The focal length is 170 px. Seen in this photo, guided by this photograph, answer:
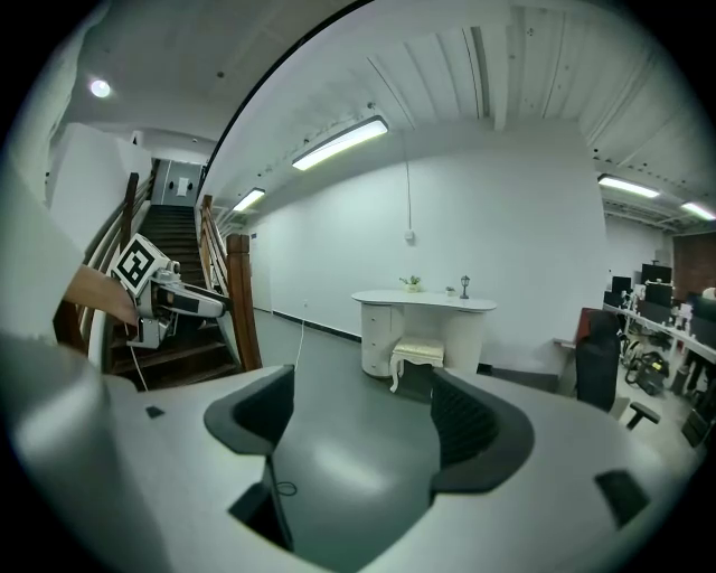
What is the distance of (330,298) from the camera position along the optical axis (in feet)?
8.180

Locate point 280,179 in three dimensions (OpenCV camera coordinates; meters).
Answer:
(-1.523, -2.024, 2.764)

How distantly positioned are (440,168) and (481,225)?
0.754m

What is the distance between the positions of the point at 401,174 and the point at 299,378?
247.1 cm

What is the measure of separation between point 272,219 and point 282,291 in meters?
1.590

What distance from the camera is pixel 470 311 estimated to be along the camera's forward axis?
1025 mm

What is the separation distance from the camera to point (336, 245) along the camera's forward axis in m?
2.352

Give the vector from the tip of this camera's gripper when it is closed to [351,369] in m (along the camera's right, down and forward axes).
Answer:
(-0.074, 0.838, 1.554)

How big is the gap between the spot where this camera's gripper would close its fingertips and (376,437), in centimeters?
120.1

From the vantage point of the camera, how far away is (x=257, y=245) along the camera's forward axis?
12.351 feet

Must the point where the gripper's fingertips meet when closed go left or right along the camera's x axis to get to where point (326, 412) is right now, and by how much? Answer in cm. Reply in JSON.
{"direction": "left", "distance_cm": 24.4}

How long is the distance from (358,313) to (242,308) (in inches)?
54.95

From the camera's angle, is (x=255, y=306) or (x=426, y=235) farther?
(x=255, y=306)

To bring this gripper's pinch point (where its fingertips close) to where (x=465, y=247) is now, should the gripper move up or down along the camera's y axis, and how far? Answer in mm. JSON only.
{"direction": "up", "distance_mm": 414}

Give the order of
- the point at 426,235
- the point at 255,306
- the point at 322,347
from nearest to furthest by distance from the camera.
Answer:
the point at 426,235, the point at 322,347, the point at 255,306

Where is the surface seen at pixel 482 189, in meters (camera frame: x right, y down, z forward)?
(1.200, -0.929, 1.303)

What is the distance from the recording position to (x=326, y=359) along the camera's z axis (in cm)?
186.0

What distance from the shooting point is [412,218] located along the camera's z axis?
173.6 cm

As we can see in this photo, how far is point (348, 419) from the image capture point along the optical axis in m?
1.028

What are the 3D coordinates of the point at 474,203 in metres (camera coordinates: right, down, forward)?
(1.123, -0.798, 1.366)

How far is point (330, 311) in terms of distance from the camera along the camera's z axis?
8.291ft

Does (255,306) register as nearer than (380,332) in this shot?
No

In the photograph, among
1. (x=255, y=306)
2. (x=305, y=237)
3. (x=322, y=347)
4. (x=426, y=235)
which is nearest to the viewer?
(x=426, y=235)

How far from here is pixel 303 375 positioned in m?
1.536

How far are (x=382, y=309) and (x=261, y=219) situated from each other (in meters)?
3.854

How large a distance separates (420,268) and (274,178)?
3.067 meters
